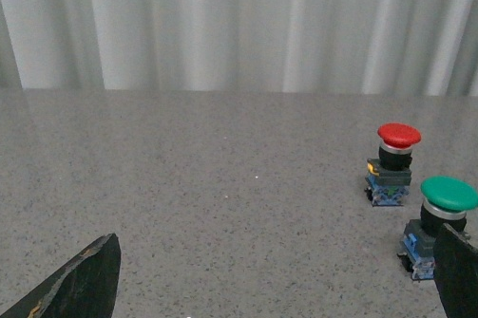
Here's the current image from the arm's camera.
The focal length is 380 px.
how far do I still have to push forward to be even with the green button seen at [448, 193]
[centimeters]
Roughly 14.4 cm.
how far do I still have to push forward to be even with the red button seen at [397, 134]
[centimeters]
Roughly 23.2 cm.
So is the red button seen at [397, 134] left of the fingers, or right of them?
Right.
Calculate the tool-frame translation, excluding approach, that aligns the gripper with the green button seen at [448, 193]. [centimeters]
Right 14.2 cm and down 8.3 cm.
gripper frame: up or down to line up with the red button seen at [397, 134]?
Down.
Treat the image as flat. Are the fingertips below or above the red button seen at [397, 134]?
Below.
